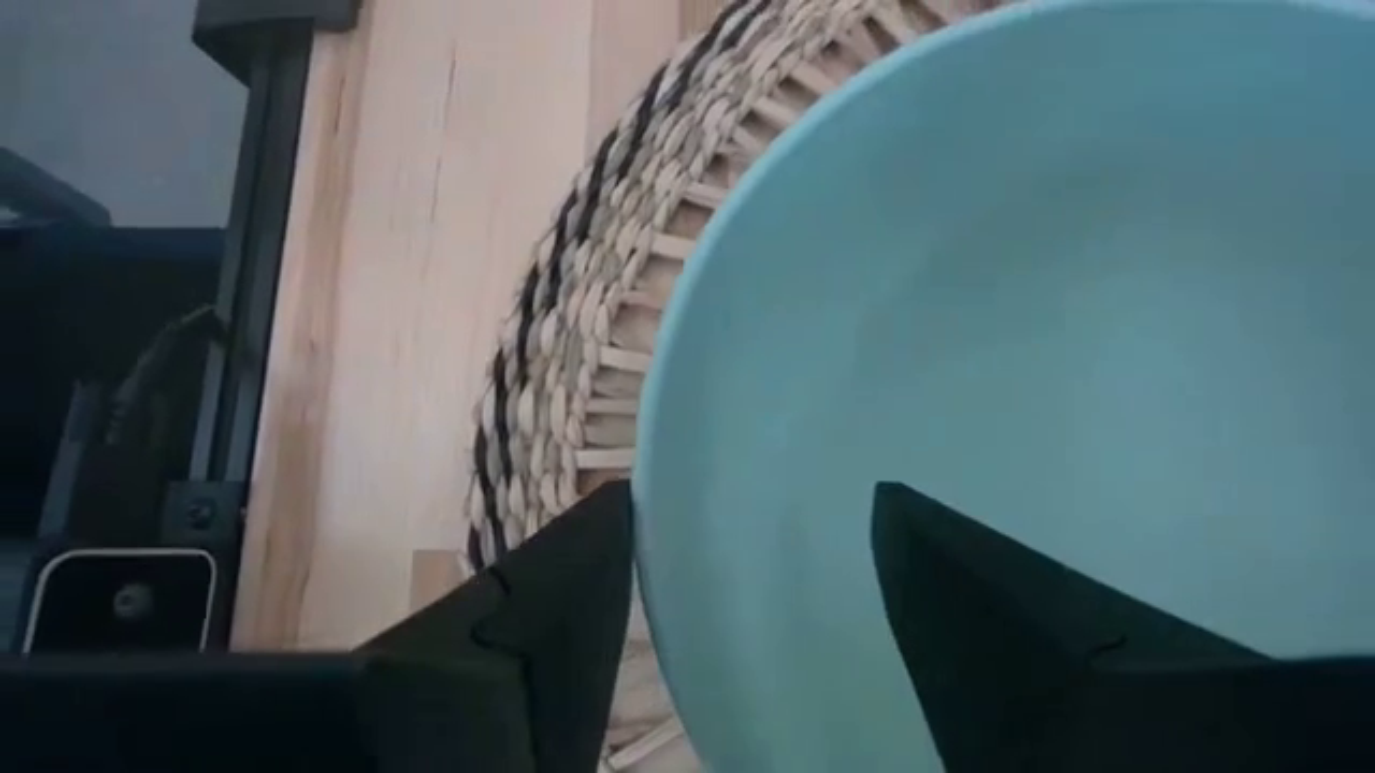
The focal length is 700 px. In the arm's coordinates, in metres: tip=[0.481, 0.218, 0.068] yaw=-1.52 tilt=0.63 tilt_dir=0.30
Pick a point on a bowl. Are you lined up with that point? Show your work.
Bowl: pixel (1023, 310)
Spot straight below the gripper: (770, 513)
Gap right in the picture ≈ 0.051 m
Gap up in the picture ≈ 0.039 m
Picture right, in the arm's axes = (cos(yaw), sin(yaw)) = (cos(-1.52), sin(-1.52)) = (0.051, -0.999)
Picture up, in the arm's axes = (-sin(yaw), cos(yaw)) = (0.999, 0.051)
Move = gap right × picture right + gap up × picture up = 0.051 × (0.051, -0.999) + 0.039 × (0.999, 0.051) = (0.042, -0.049) m
New position = tip + move = (0.481, 0.218) + (0.042, -0.049) = (0.523, 0.169) m
Length of the move = √(0.042² + (-0.049)²) = 0.065 m
Lined up (within 0.02 m)? 0.065 ≥ 0.02, so no
